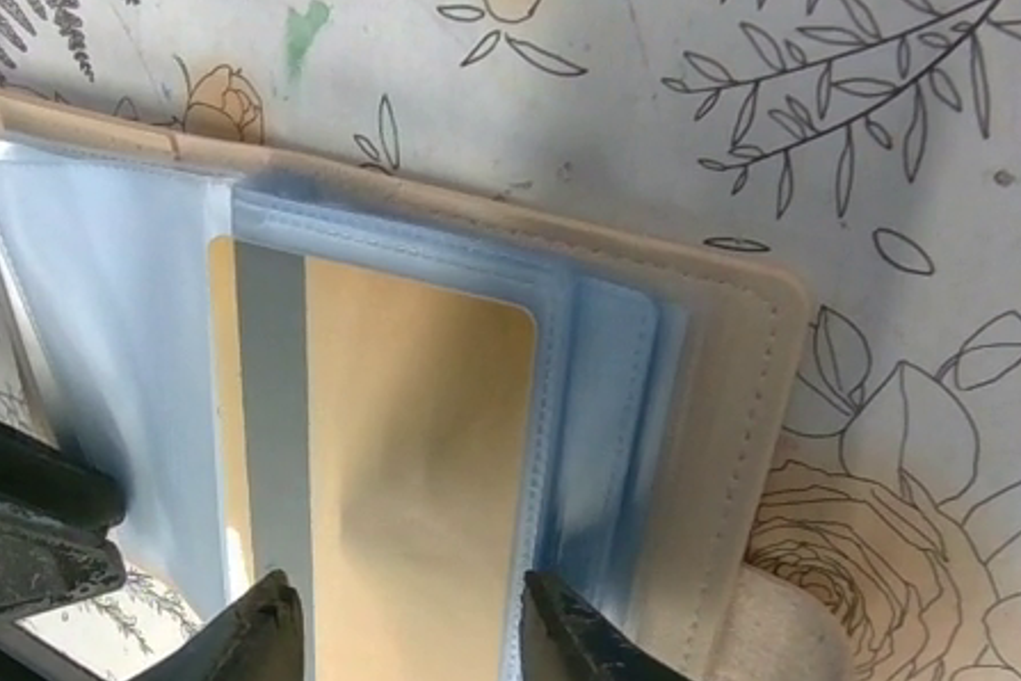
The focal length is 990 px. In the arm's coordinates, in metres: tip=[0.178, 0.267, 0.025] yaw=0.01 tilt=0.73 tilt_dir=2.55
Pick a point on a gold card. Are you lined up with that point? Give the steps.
Gold card: pixel (409, 462)
Spot straight below the gripper: (448, 564)
Offset right in the image ~ -0.007 m
Offset up in the image ~ 0.016 m
Image right, in the arm's axes = (cos(yaw), sin(yaw)) = (cos(0.01), sin(0.01)) = (1.000, 0.010)
Image up, in the arm's axes = (-sin(yaw), cos(yaw)) = (-0.010, 1.000)
Move = offset right * image right + offset up * image up = -0.007 * (1.000, 0.010) + 0.016 * (-0.010, 1.000) = (-0.007, 0.016) m
Target = tip + move = (0.178, 0.267) + (-0.007, 0.016) = (0.171, 0.283) m
Length of the move = sqrt((-0.007)**2 + 0.016**2) = 0.017 m
Lined up (within 0.02 m)? 0.017 < 0.02, so yes
